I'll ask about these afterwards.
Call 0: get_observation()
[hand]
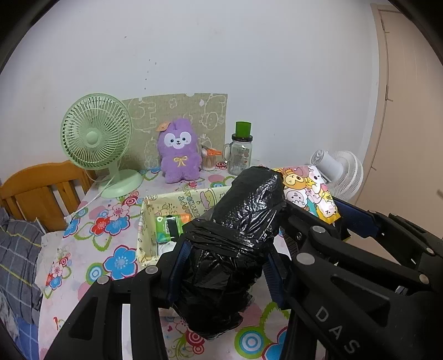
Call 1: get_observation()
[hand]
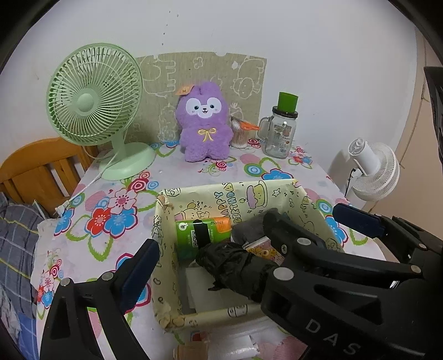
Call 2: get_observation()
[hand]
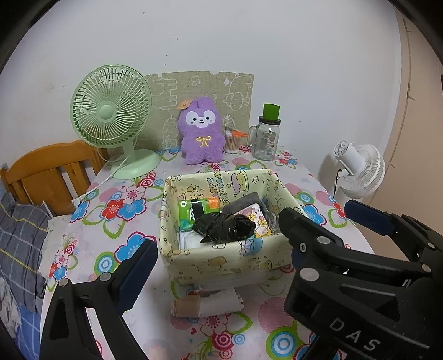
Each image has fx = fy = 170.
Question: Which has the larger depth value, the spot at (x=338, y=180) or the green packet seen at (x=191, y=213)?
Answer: spot at (x=338, y=180)

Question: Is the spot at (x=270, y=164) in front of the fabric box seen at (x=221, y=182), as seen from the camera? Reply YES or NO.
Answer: NO

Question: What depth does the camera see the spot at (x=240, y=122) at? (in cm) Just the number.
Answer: 59.3

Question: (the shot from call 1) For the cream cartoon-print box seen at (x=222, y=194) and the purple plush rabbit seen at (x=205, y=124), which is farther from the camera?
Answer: purple plush rabbit

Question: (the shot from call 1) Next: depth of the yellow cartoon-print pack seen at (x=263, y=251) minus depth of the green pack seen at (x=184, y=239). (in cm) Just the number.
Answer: -3.1

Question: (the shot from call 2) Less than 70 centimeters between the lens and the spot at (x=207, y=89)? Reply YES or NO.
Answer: YES

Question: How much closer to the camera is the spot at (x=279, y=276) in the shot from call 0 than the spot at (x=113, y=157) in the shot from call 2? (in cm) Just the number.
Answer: 47.9

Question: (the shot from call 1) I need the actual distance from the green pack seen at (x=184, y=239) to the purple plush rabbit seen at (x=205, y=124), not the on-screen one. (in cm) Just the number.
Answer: 28.3

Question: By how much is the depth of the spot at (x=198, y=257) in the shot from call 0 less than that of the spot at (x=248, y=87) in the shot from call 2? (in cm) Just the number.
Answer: 42.8

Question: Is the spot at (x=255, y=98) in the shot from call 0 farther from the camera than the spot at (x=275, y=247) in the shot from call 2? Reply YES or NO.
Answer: YES

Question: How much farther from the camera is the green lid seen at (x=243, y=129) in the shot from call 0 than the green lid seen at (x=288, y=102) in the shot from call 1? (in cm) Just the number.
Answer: 15.6

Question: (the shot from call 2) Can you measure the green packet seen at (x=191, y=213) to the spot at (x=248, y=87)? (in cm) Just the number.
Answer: 49.1

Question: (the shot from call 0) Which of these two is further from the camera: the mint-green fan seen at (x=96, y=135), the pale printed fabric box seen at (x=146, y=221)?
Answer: mint-green fan

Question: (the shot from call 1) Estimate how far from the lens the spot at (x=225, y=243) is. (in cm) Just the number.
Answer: 18.7

